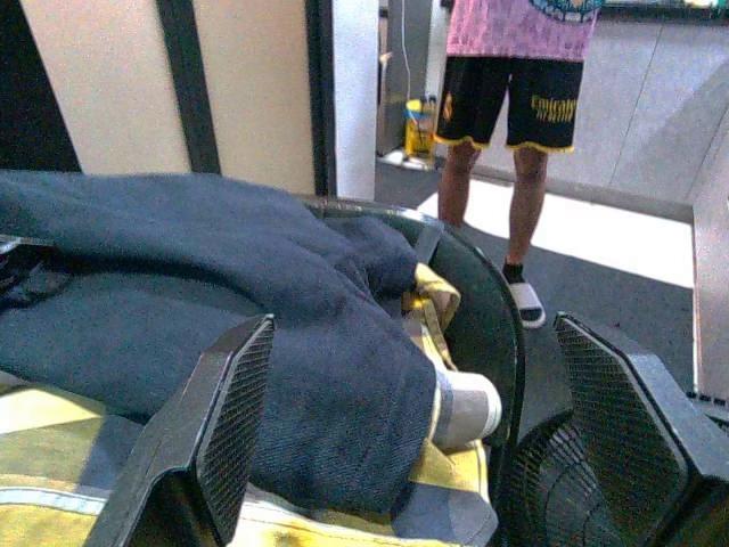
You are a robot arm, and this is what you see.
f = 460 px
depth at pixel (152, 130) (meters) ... 0.80
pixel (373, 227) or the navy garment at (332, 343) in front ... navy garment at (332, 343)
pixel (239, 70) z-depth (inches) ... 35
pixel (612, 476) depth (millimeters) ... 86
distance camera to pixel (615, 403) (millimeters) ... 85
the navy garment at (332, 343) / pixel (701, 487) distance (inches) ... 6
